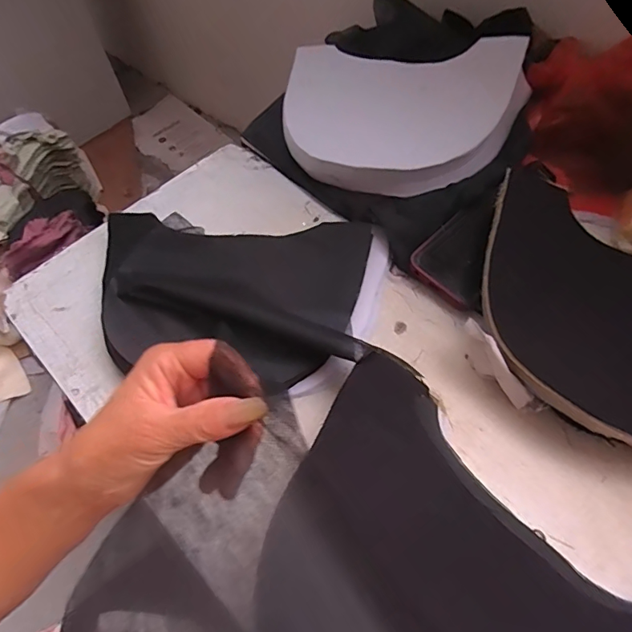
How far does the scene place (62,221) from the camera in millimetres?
827

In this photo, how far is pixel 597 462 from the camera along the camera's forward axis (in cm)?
38.5

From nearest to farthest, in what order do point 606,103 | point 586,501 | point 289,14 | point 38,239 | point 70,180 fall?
point 586,501
point 606,103
point 38,239
point 70,180
point 289,14

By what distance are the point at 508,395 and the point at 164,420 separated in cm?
30.3

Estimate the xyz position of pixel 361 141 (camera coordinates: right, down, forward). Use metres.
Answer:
(0.050, -0.193, 0.517)

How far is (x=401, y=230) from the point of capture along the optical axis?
0.499m

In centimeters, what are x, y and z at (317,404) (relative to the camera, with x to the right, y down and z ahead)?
(0.1, 8.1, 42.6)

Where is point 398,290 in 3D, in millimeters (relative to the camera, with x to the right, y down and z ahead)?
(84, -26, 480)

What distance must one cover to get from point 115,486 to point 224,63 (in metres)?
1.497

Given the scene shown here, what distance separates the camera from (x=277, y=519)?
33.0cm

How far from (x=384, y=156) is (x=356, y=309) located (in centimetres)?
17.7

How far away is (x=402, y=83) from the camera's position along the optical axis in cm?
54.8

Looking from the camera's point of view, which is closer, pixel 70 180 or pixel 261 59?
pixel 70 180

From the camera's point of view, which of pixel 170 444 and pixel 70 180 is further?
pixel 70 180

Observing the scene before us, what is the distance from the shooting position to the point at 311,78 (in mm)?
567

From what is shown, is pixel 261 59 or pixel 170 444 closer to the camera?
pixel 170 444

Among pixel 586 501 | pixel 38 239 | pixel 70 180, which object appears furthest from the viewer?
pixel 70 180

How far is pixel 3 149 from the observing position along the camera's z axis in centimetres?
93.6

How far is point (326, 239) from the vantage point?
0.480 meters

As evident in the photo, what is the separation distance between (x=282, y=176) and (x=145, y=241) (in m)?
0.186

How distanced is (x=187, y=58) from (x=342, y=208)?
3.800 feet

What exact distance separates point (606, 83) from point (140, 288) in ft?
1.789

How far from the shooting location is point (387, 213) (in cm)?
50.6
